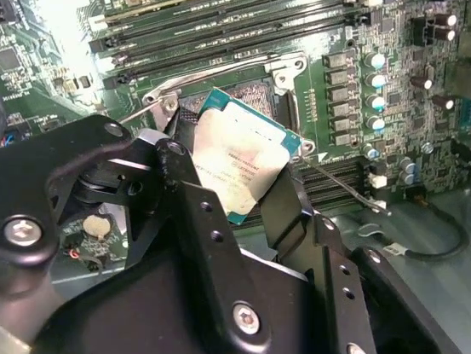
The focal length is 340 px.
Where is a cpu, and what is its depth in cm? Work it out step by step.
Position in the image: (243, 158)
Edges: (197, 122), (271, 184)
Size in pixels = √((271 - 197)² + (184 - 122)²) = 97 px
Real size ≈ 4.4 cm
Distance = focal length · real size / size in pixels = 340 · 4.4 / 97 = 15.4 cm
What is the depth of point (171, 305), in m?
0.067
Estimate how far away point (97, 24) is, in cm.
18.5
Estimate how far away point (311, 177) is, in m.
0.241
